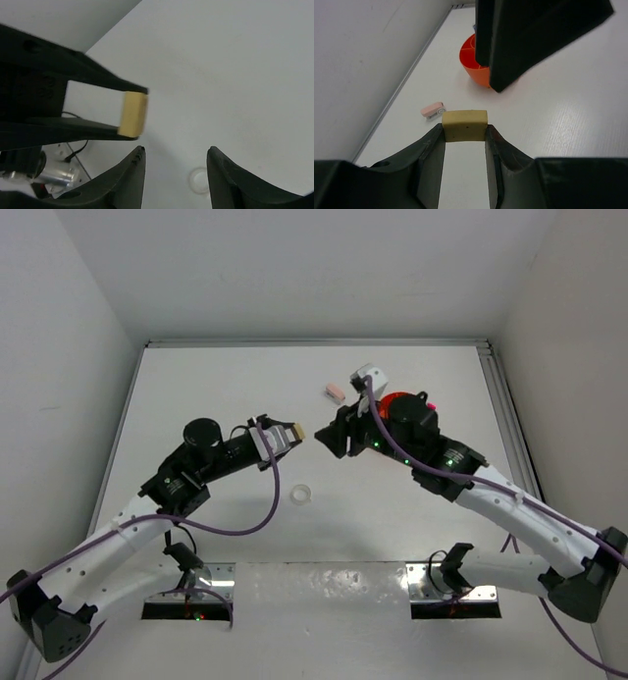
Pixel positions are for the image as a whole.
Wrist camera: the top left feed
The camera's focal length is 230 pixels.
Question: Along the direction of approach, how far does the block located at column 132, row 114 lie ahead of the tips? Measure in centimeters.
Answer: about 3.0 cm

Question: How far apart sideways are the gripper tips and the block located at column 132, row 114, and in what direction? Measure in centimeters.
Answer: left by 3.2 cm

